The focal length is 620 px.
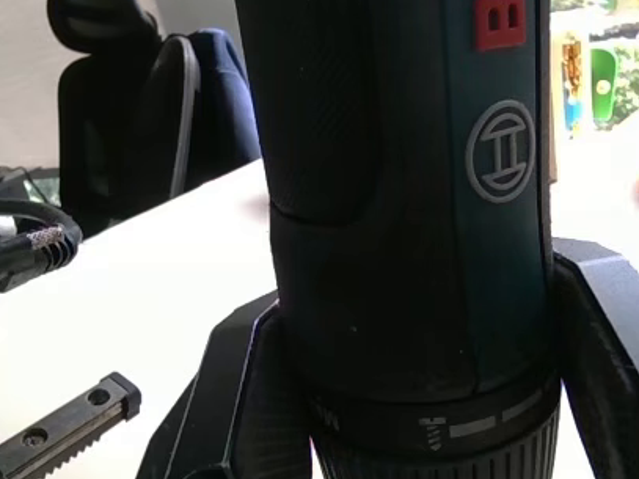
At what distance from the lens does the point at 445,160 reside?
0.209ft

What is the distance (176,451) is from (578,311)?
0.158 feet

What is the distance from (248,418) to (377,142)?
34mm

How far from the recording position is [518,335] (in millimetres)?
72

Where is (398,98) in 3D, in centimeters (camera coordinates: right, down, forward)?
(0.8, -1.4, 6.3)

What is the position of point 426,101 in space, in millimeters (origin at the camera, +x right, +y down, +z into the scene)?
(11, -14, 62)

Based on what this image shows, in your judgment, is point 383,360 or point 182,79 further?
point 182,79

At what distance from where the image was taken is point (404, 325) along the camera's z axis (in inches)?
2.73

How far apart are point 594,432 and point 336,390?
31 mm

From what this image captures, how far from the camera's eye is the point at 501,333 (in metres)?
0.071

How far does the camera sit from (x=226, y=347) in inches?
3.12

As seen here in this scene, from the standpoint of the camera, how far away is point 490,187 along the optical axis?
0.065 metres

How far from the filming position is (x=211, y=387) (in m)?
0.073

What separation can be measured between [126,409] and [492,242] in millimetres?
157

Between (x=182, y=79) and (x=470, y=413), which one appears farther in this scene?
(x=182, y=79)

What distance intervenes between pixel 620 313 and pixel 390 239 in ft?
0.089

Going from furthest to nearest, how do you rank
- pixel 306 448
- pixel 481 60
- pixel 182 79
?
1. pixel 182 79
2. pixel 306 448
3. pixel 481 60

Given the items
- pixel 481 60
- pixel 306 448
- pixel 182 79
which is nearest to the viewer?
pixel 481 60

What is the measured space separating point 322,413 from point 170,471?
24 mm

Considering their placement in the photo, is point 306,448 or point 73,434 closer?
point 306,448

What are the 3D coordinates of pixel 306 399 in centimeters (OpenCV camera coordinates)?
(-0.2, 2.2, 8.3)

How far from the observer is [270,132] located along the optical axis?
0.236 ft

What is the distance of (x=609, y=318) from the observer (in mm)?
66
